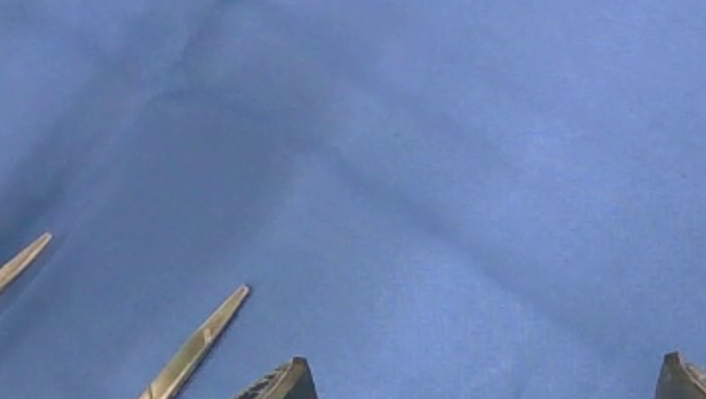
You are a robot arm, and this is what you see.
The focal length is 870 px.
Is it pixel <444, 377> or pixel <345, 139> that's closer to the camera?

pixel <444, 377>

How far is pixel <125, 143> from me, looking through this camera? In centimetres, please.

32.2 cm

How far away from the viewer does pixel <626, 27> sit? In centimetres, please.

28.9 cm

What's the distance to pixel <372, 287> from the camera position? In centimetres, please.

27.4 cm

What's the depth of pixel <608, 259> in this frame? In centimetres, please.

25.7 cm

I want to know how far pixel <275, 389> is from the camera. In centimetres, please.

12.7 cm

